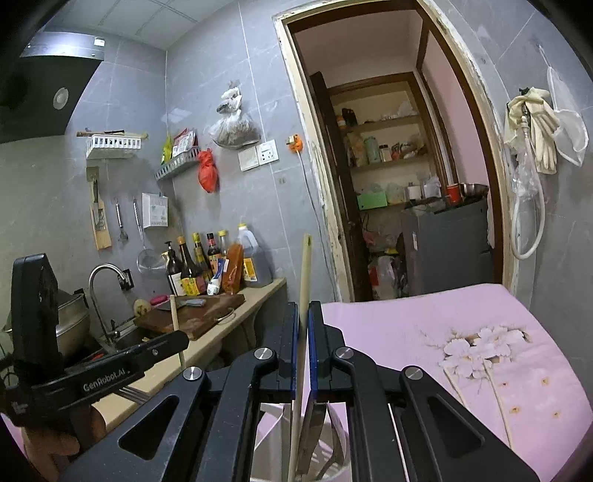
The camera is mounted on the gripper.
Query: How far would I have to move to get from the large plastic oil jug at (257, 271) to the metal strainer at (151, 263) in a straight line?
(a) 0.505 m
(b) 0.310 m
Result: a
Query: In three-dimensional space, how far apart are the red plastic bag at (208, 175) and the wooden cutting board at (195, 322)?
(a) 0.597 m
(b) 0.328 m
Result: a
